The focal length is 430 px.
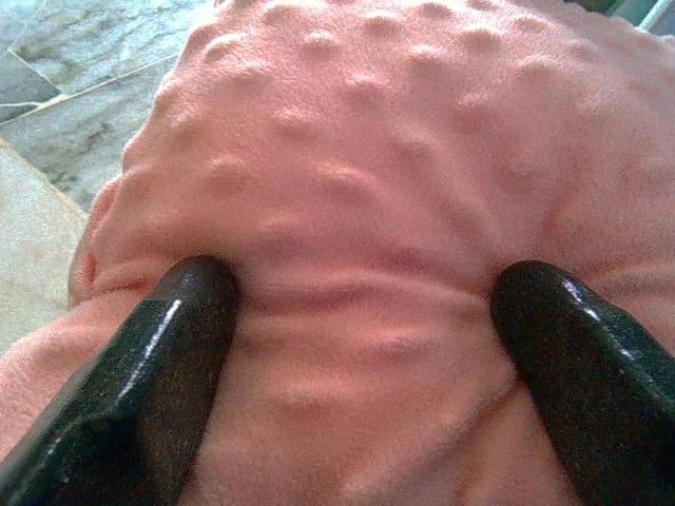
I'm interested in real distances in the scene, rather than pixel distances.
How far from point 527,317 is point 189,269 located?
0.225 ft

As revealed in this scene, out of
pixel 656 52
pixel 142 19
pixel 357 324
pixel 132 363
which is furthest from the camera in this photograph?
pixel 142 19

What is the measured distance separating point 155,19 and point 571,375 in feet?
2.670

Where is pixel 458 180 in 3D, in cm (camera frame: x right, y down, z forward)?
(2.6, -1.6, 9.7)

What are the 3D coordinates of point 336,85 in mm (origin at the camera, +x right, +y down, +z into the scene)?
(-1, -39, 100)

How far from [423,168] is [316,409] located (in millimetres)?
56

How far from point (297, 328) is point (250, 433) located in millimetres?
21

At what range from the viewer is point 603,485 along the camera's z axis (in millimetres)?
66

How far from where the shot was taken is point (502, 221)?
0.322 feet

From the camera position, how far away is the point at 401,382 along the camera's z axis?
8.1 cm

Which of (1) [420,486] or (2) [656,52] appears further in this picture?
(2) [656,52]

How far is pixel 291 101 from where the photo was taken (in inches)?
3.86

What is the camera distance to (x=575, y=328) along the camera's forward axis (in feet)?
0.240

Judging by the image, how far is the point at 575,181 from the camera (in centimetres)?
10.0

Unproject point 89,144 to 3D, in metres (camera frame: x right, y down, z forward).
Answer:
(-0.310, -0.134, 0.527)

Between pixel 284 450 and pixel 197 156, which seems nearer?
pixel 284 450

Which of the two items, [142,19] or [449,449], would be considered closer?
[449,449]

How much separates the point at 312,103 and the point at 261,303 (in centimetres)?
4.6

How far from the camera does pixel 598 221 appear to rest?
3.87 inches

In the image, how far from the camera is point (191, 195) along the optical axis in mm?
95

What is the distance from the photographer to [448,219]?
94 millimetres

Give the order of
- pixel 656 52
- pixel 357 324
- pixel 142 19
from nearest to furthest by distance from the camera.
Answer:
pixel 357 324 → pixel 656 52 → pixel 142 19

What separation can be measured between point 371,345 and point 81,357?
0.189 ft
